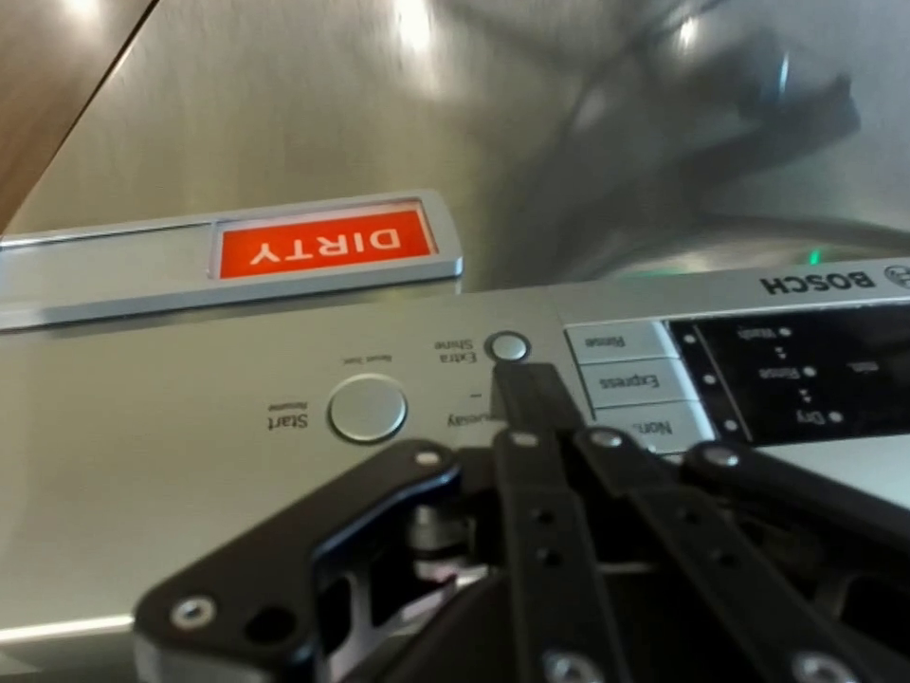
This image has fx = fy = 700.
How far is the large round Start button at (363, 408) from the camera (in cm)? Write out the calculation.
Physical size ≈ 2.1 cm
Edges: (328, 408), (407, 408)
Size in the image = 407 - 328 = 79 px
Depth = focal length · physical size / size in the image = 700 · 2.1 / 79 = 18.6 cm
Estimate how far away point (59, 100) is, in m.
0.43
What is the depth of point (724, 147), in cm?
34.5
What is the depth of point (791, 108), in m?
0.38
